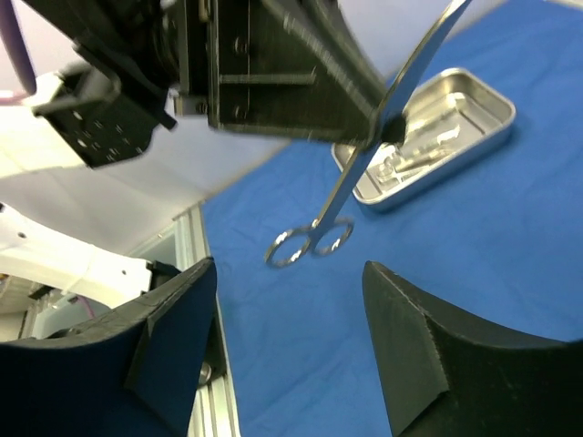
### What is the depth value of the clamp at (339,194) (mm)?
154 mm

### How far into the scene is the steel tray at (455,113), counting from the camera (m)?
0.560 m

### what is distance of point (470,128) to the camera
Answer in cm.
53.1 cm

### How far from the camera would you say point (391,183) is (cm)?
55.2 cm

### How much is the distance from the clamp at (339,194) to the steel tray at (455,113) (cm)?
49.6 cm

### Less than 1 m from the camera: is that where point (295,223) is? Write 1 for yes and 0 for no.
1

